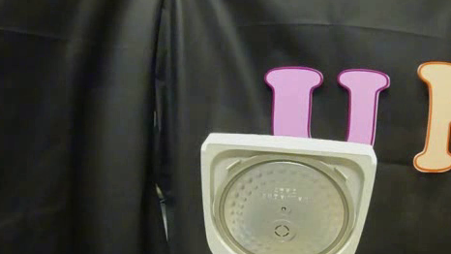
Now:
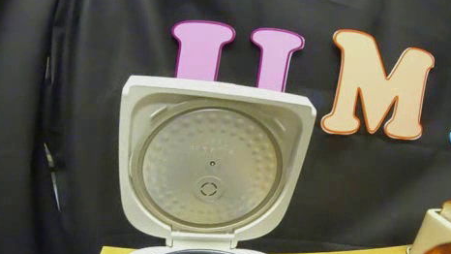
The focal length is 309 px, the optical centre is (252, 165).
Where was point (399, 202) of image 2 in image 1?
out of view
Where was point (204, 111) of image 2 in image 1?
[273, 163]
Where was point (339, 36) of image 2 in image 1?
[424, 69]
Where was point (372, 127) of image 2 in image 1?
out of view
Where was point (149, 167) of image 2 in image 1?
[230, 211]
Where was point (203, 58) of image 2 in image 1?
[296, 104]
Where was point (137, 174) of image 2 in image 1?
[220, 217]
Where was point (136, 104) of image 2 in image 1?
[214, 158]
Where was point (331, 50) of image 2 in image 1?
[418, 86]
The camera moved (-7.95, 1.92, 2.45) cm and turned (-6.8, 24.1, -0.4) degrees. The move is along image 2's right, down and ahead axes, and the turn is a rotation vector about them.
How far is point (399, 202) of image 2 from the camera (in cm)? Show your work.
In image 1: out of view, so can't triangulate
Depth ~ 82.7 cm
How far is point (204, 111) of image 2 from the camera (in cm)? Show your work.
In image 1: (273, 163)
Lens distortion: too large to triangulate
Depth ~ 32.6 cm
